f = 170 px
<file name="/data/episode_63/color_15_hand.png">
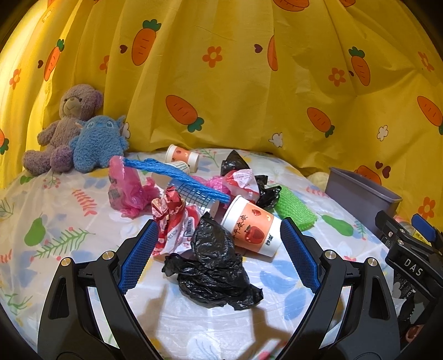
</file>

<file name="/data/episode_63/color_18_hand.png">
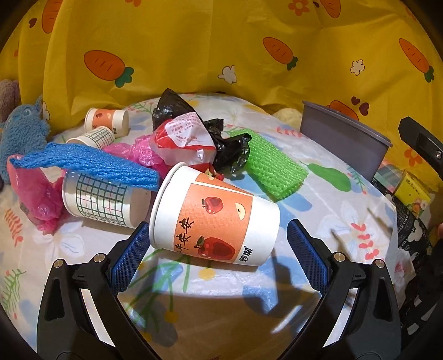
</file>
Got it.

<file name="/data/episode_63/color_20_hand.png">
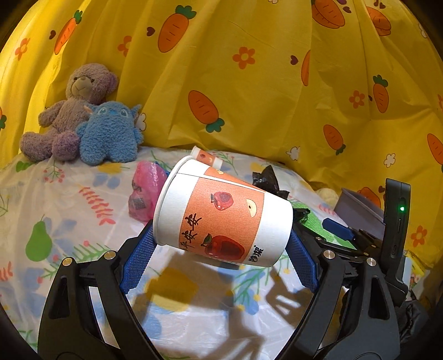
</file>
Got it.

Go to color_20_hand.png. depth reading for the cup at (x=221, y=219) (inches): 3.6
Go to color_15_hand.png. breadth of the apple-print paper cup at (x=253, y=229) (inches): 2.3
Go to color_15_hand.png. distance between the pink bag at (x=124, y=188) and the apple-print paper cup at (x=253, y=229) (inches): 8.0
